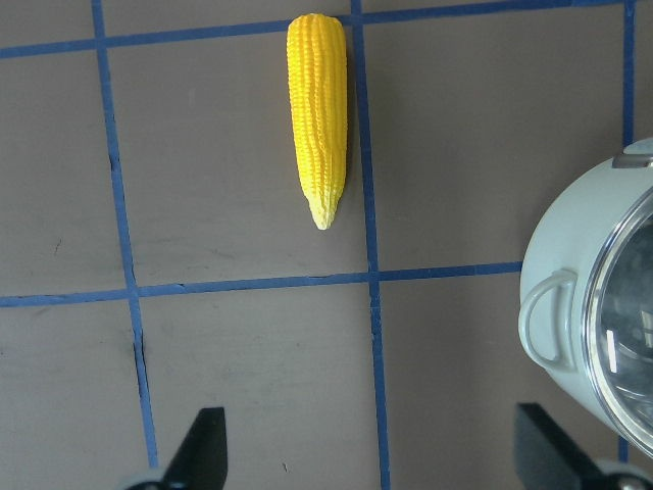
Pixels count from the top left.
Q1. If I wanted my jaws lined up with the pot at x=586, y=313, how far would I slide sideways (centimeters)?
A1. 16.0 cm right

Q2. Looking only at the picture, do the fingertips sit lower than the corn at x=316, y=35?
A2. yes

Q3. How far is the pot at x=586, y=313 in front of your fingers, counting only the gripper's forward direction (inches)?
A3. approx. 6.1 in

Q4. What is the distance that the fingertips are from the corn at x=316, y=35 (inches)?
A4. approx. 12.9 in

